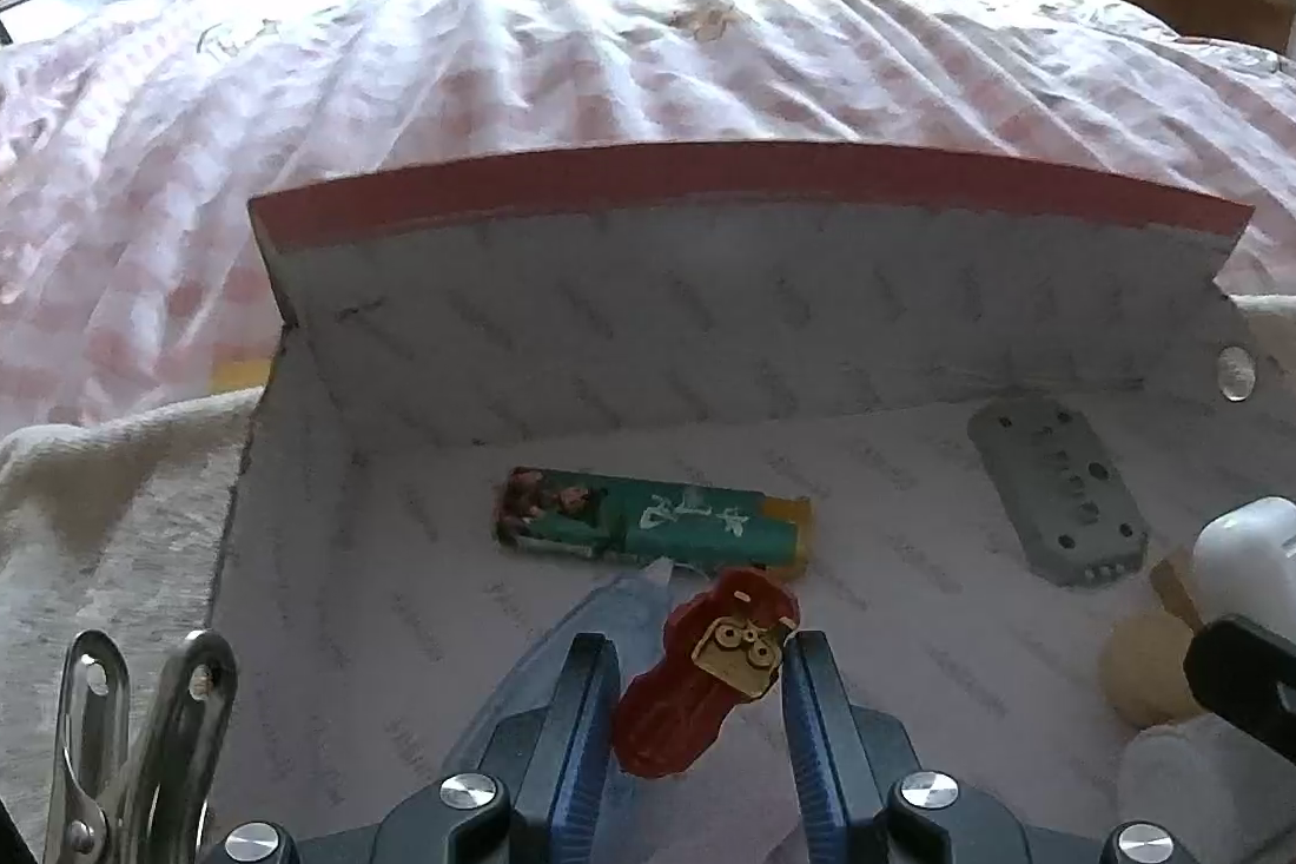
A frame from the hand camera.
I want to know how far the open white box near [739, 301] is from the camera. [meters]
0.181 m
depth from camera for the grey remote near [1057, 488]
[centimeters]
19.9 cm
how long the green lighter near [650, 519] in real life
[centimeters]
7.9 cm
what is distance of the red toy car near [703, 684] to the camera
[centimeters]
11.9 cm
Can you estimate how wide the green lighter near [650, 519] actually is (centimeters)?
2.2 cm
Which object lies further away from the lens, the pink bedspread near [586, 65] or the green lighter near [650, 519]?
the pink bedspread
